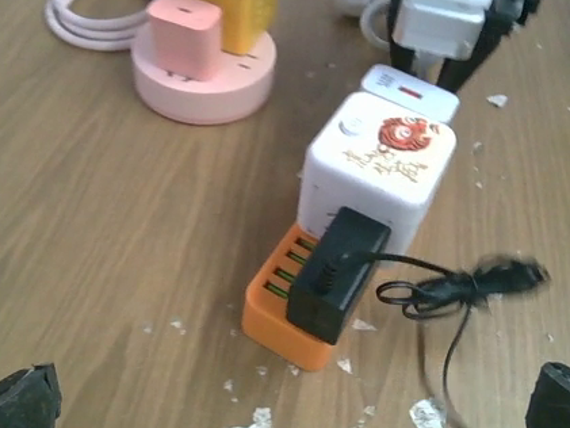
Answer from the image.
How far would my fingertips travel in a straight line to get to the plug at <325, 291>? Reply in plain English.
4.7 inches from the fingertips.
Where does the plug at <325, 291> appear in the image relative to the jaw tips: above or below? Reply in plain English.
The plug at <325, 291> appears above the jaw tips in the image.
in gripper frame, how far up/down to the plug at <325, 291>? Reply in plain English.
Shift 2.0 inches down.
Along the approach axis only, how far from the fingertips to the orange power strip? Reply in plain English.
About 5.3 inches along the axis.
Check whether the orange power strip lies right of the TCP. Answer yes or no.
No.
